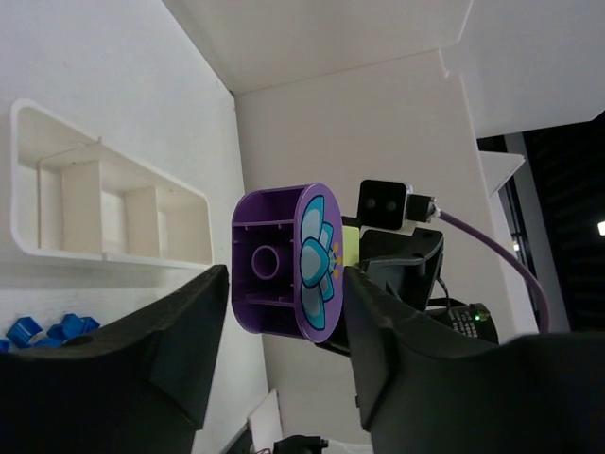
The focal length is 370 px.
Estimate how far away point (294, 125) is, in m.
0.91
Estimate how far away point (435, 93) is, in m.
0.86
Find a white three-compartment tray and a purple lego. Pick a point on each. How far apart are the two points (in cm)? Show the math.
White three-compartment tray: at (89, 205), depth ≈ 30.7 cm
Purple lego: at (286, 273), depth ≈ 13.7 cm
Difference in the image plane ≈ 17.8 cm
Depth difference = 30.7 − 13.7 = 17.0 cm
Distance = √(difference in the image plane² + depth difference²) = √(17.8² + 17.0²) = 24.6 cm
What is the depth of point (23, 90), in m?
0.30
